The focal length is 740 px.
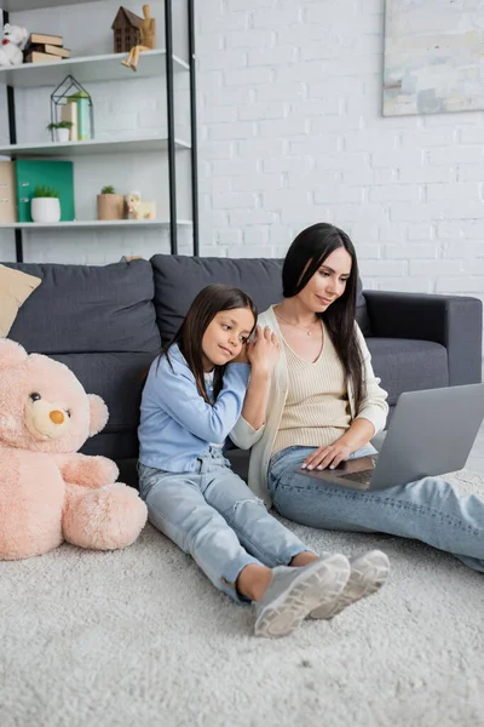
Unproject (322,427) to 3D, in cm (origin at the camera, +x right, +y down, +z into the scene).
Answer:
(18, 15, 169)

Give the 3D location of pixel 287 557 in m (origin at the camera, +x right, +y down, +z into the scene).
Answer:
(0.08, 0.35, 1.33)

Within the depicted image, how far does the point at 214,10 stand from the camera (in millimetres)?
3592

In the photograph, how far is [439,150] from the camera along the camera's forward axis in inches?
135

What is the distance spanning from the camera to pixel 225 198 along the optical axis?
371cm

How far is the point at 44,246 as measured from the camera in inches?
155

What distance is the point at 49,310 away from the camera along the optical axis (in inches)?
89.9

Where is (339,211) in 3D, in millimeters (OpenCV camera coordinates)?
(471, -734, 3574)

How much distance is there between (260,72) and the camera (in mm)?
3588

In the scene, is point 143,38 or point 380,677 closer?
point 380,677

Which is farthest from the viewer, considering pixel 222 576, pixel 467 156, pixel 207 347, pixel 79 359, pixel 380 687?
pixel 467 156

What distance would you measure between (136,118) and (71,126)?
34cm

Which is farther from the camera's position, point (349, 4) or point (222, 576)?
point (349, 4)

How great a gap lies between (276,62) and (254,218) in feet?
2.45

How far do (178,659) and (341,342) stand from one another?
2.85 ft

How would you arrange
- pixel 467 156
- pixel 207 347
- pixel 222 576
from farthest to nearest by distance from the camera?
pixel 467 156 → pixel 207 347 → pixel 222 576

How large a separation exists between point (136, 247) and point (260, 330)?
230 centimetres

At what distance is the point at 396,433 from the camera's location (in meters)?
1.35

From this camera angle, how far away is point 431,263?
3.51 metres

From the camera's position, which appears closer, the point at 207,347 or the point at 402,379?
the point at 207,347

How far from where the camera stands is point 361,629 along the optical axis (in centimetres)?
122

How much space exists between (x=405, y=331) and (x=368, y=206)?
979 millimetres

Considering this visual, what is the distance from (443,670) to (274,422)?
0.68 meters
